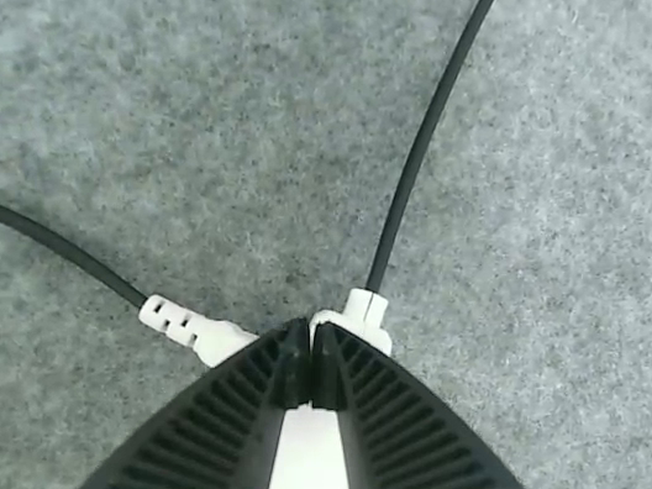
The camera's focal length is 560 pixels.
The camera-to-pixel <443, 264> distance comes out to 15.2 centimetres.
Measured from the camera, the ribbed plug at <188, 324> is 13.8 centimetres away.
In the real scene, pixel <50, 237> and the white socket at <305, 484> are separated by 8.3 centimetres, point to point.
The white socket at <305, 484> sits 13.4 centimetres from the camera.
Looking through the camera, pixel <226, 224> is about 14.1 centimetres away.
